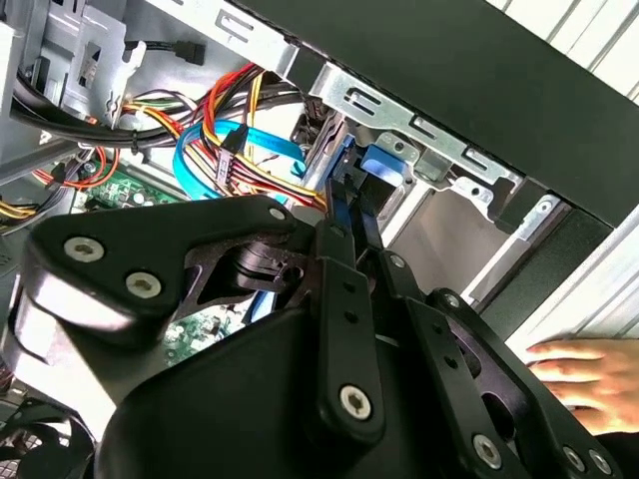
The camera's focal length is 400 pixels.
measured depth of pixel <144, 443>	0.052 m.
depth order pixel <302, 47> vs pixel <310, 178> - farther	Pixel <310, 178>.
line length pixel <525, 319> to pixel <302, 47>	0.137 m.
